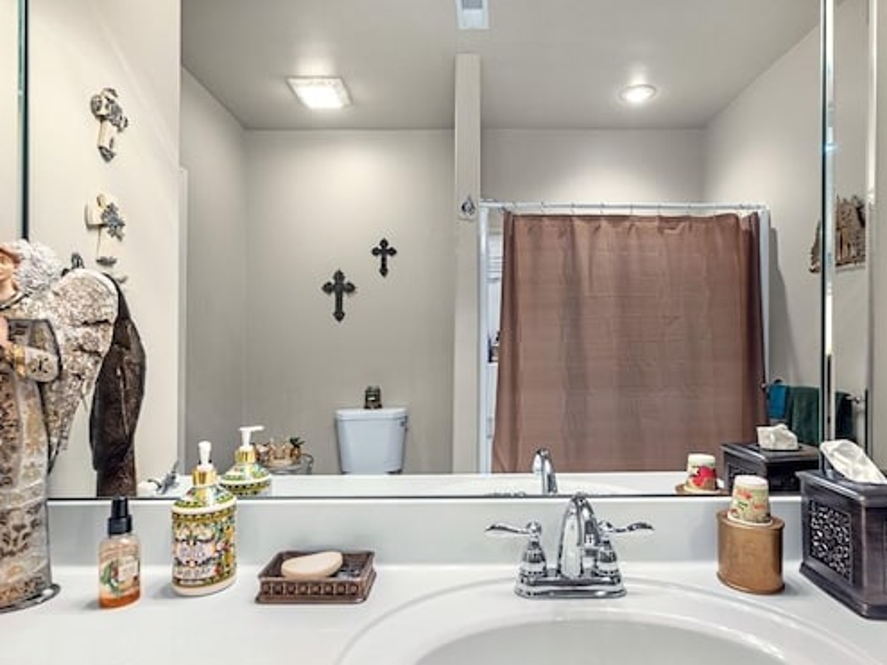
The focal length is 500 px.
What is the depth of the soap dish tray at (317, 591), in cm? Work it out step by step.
Edge pixels: (258, 577), (376, 577)
Actual span: about 17.3 cm
Span in the image = 376 - 258 = 118 px
Distance from the camera = focal length * actual span / span in the image = 500 * 17.3 / 118 = 73.3 cm
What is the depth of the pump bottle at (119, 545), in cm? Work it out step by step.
Edge pixels: (119, 497), (119, 607)
Actual span: about 15.9 cm
Span in the image = 607 - 497 = 110 px
Distance from the camera = focal length * actual span / span in the image = 500 * 15.9 / 110 = 72.3 cm
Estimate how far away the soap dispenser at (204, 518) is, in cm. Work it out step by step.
Edge pixels: (204, 440), (204, 595)
Actual span: about 23.2 cm
Span in the image = 595 - 440 = 155 px
Distance from the camera = focal length * actual span / span in the image = 500 * 23.2 / 155 = 74.8 cm
